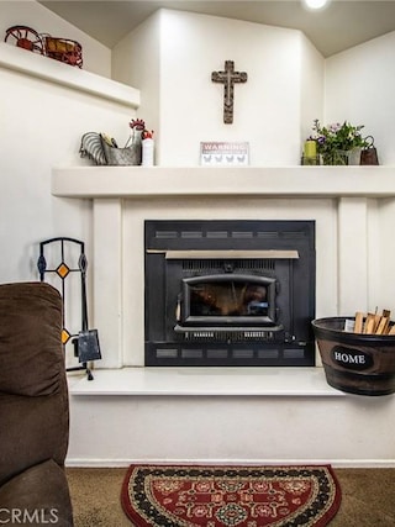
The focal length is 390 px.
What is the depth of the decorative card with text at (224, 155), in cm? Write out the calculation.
Opposite edges: (199, 154), (249, 153)
Actual size ≈ 30.2 cm
Size in the image = √((249 - 199)² + (154 - 153)²) = 50 px
Depth = focal length · actual size / size in the image = 390 · 30.2 / 50 = 235.6 cm
